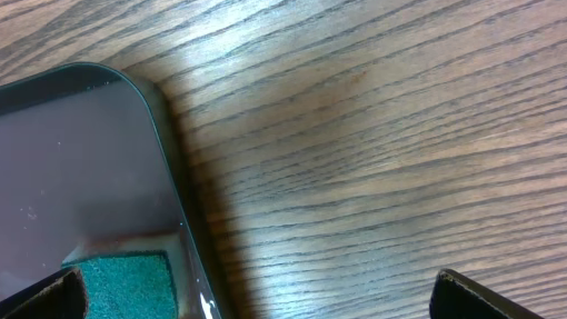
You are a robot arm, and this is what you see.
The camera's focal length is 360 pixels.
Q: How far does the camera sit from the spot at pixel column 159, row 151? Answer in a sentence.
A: The range from the camera to the spot at pixel column 159, row 151 is 17.9 centimeters.
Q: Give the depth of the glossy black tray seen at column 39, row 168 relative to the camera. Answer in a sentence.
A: The camera is separated from the glossy black tray seen at column 39, row 168 by 18.1 centimeters.
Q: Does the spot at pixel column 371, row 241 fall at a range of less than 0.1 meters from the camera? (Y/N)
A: N
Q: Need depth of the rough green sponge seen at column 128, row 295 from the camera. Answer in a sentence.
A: The rough green sponge seen at column 128, row 295 appears at a camera distance of 16.6 centimeters.
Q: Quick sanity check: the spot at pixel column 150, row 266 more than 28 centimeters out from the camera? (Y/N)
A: N
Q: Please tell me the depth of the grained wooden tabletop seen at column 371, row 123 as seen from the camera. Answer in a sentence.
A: In this image, the depth of the grained wooden tabletop seen at column 371, row 123 is roughly 17.8 centimeters.
